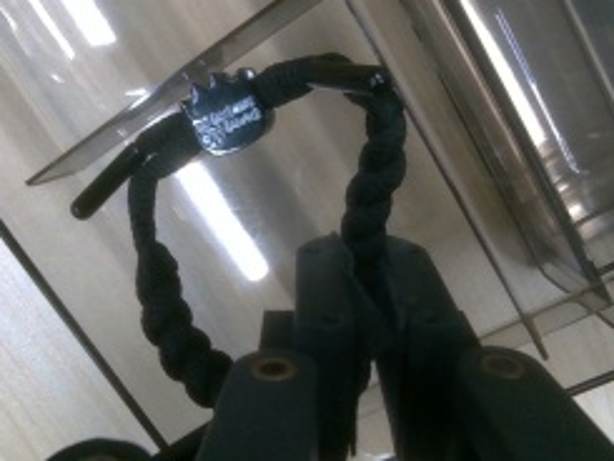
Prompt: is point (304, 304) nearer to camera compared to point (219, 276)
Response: yes

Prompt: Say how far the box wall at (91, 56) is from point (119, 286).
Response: ~2.4 inches

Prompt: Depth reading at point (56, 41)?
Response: ~5.4 inches

